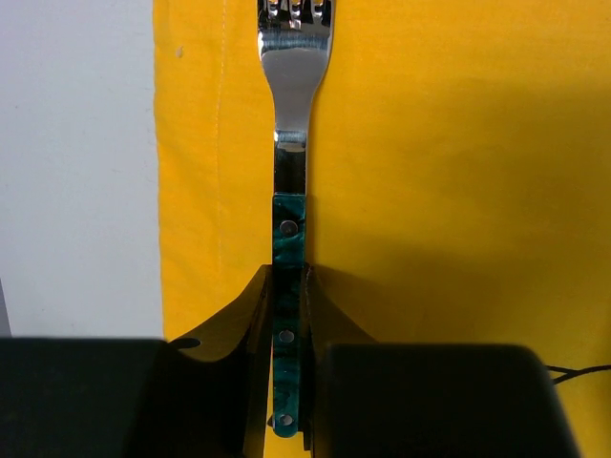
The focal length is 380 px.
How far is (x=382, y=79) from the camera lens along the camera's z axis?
111mm

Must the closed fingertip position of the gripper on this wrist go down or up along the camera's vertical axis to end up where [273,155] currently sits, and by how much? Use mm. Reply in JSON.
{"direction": "up", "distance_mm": 46}

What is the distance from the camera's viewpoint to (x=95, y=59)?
0.623ft

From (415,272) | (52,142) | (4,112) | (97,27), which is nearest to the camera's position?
(415,272)

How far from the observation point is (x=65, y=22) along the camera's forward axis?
0.197m

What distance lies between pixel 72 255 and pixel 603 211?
0.293 m

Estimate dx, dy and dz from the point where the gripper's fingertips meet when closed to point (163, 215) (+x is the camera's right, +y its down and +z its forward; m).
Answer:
(-0.065, -0.026, 0.037)

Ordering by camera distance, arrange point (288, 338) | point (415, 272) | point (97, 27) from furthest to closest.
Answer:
point (97, 27)
point (288, 338)
point (415, 272)

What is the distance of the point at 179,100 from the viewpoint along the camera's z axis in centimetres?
16.0

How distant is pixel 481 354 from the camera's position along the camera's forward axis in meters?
0.033

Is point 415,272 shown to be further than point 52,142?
No

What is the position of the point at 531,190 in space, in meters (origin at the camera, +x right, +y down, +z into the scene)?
(0.059, -0.012, 0.097)

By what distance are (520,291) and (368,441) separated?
94 millimetres

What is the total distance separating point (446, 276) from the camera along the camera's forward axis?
0.115m

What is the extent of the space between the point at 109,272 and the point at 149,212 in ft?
0.228

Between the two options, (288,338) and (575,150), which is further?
(288,338)

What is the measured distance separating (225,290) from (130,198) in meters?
0.079

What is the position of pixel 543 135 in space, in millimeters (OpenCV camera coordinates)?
(59, -25, 92)

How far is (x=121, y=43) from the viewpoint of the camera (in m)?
0.175

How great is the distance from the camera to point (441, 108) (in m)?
0.104

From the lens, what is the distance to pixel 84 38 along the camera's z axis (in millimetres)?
191

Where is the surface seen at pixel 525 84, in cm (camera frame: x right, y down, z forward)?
(5.5, -3.7, 9.2)

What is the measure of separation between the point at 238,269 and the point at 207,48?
0.091 meters

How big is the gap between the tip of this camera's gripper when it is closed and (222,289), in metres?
0.042

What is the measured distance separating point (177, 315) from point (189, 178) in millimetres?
78

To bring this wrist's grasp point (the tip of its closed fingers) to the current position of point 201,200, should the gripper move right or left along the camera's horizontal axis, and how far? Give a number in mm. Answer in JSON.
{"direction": "left", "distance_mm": 40}

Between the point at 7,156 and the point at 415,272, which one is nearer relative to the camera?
the point at 415,272
